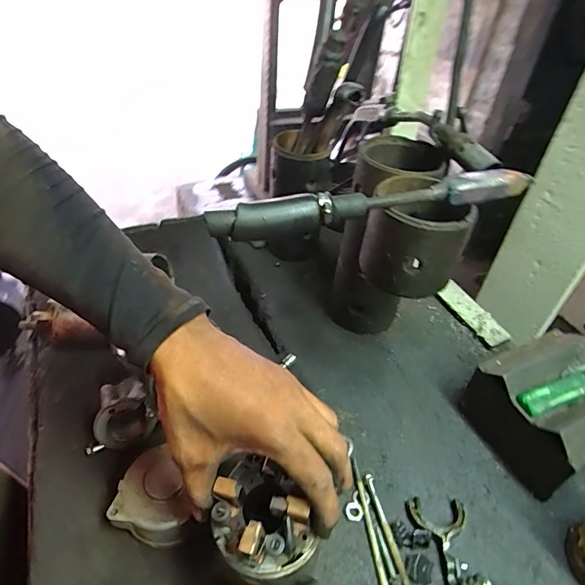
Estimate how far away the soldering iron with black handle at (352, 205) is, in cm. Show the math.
Edge pixels: (208, 228), (531, 178)
Actual span ≈ 26.5 cm
Span in the image = √((531 - 208)² + (228 - 178)²) = 327 px
Focal length ≈ 430 px
Distance from the camera = focal length × actual span / span in the image = 430 × 26.5 / 327 = 34.8 cm
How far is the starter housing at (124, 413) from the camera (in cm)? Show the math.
Edge pixels: (126, 377), (125, 448)
Actual span ≈ 7.1 cm
Span in the image = √((126 - 125)² + (448 - 377)²) = 71 px
Distance from the camera = focal length × actual span / span in the image = 430 × 7.1 / 71 = 43.0 cm
